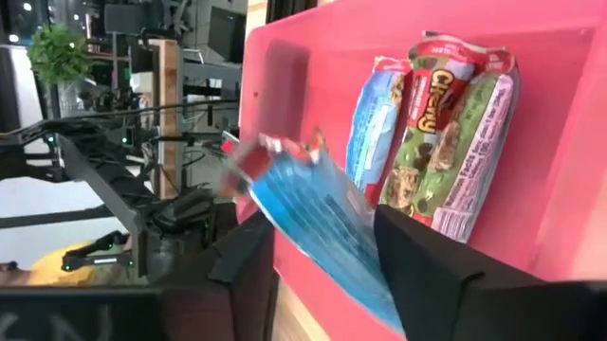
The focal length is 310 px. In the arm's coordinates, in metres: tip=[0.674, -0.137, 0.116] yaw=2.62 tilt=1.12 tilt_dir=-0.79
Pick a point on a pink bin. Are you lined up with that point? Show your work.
Pink bin: at (541, 230)
Going straight down, the gripper lands at: (480, 197)
Gap right in the picture: about 0.017 m
Gap up in the picture: about -0.014 m
Picture right, in the arm's axes = (cos(yaw), sin(yaw)) = (cos(2.62), sin(2.62)) = (-0.867, 0.498)
Picture up, in the arm's axes = (-sin(yaw), cos(yaw)) = (-0.498, -0.867)
Move = gap right * picture right + gap up * picture up = 0.017 * (-0.867, 0.498) + (-0.014) * (-0.498, -0.867) = (-0.008, 0.021) m
New position = tip + move = (0.674, -0.137) + (-0.008, 0.021) = (0.666, -0.116) m
Distance to move = sqrt((-0.008)^2 + 0.021^2) = 0.022 m
Lined up (within 0.02 m)? 0.022 >= 0.02, so no
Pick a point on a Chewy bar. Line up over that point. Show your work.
Chewy bar: at (380, 98)
Going straight down, the gripper lands at: (480, 197)
Gap right in the picture: about -0.073 m
Gap up in the picture: about 0.053 m
Picture right, in the arm's axes = (cos(yaw), sin(yaw)) = (cos(2.62), sin(2.62)) = (-0.867, 0.498)
Picture up, in the arm's axes = (-sin(yaw), cos(yaw)) = (-0.498, -0.867)
Move = gap right * picture right + gap up * picture up = -0.073 * (-0.867, 0.498) + 0.053 * (-0.498, -0.867) = (0.037, -0.082) m
New position = tip + move = (0.674, -0.137) + (0.037, -0.082) = (0.711, -0.219) m
Distance to move = sqrt(0.037^2 + (-0.082)^2) = 0.090 m
Lined up before the move (within 0.02 m)? 0.090 >= 0.02, so no
